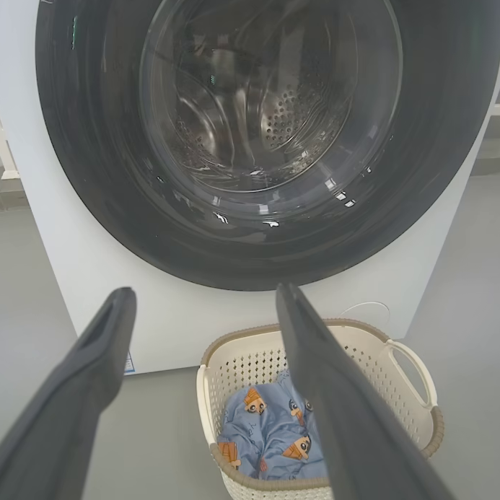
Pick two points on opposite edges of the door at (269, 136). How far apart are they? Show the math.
True size: about 46.3 cm
Edge pixels: (49, 136), (476, 136)
Size in the image = 476 - 49 = 427 px
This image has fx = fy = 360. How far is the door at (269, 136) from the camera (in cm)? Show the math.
Distance from the camera = focal length * true size / size in the image = 360 * 46.3 / 427 = 39.0 cm
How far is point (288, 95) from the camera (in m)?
0.447
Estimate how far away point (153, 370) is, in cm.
61.3
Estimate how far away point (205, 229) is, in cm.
45.2
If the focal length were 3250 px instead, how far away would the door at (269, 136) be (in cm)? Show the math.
Distance from the camera = focal length * true size / size in the image = 3250 * 46.3 / 427 = 352.4 cm
